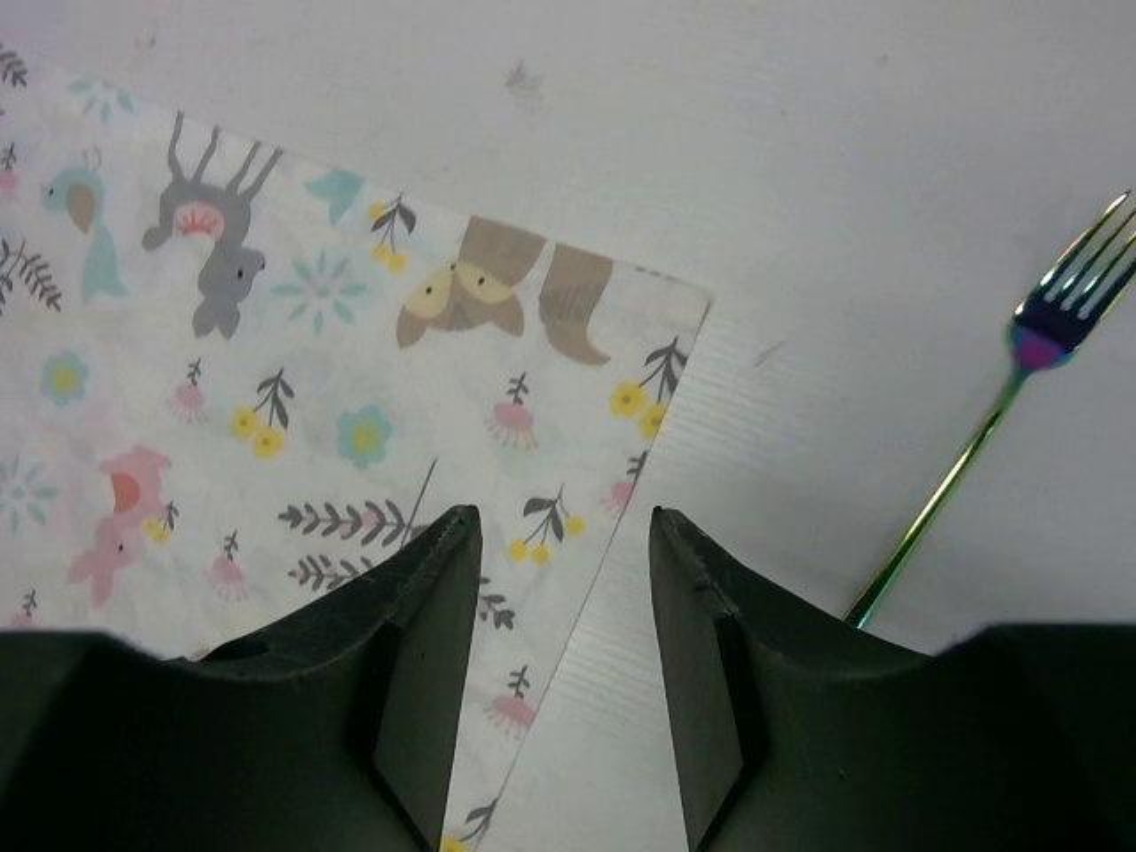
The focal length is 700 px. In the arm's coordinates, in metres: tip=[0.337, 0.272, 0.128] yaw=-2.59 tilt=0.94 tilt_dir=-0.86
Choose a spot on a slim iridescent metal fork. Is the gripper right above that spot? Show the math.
Slim iridescent metal fork: pixel (1074, 293)
Where the gripper would land: (638, 498)
Gap right in the picture ~ 0.156 m
Gap up in the picture ~ 0.072 m
Picture right, in the arm's axes = (cos(yaw), sin(yaw)) = (cos(-2.59), sin(-2.59)) = (-0.852, -0.524)
Picture up, in the arm's axes = (-sin(yaw), cos(yaw)) = (0.524, -0.852)
Move = gap right * picture right + gap up * picture up = 0.156 * (-0.852, -0.524) + 0.072 * (0.524, -0.852) = (-0.095, -0.143) m
Target = tip + move = (0.337, 0.272) + (-0.095, -0.143) = (0.242, 0.129) m
Distance to move = sqrt((-0.095)**2 + (-0.143)**2) = 0.172 m
Lined up (within 0.02 m)? 0.172 >= 0.02, so no
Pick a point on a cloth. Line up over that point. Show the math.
Cloth: pixel (274, 359)
Where the gripper would land: (638, 498)
Gap right in the picture ~ -0.161 m
Gap up in the picture ~ 0.061 m
Picture right, in the arm's axes = (cos(yaw), sin(yaw)) = (cos(-2.59), sin(-2.59)) = (-0.852, -0.524)
Picture up, in the arm's axes = (-sin(yaw), cos(yaw)) = (0.524, -0.852)
Move = gap right * picture right + gap up * picture up = -0.161 * (-0.852, -0.524) + 0.061 * (0.524, -0.852) = (0.169, 0.032) m
Target = tip + move = (0.337, 0.272) + (0.169, 0.032) = (0.506, 0.304) m
Distance to move = sqrt(0.169**2 + 0.032**2) = 0.172 m
Lined up before the move (within 0.02 m)? 0.172 >= 0.02, so no
